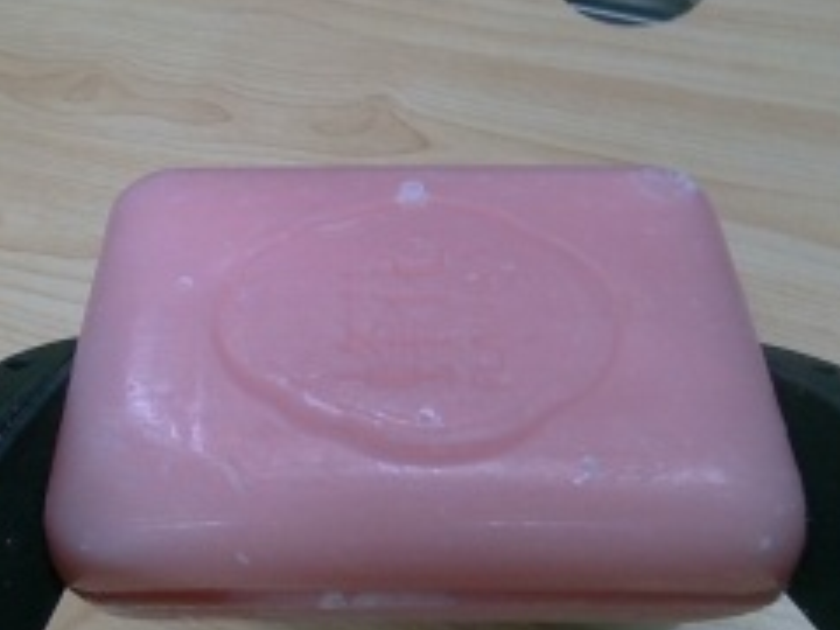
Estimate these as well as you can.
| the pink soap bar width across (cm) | 5.1 |
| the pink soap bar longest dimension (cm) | 7.4 |
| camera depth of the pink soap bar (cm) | 7.6 |
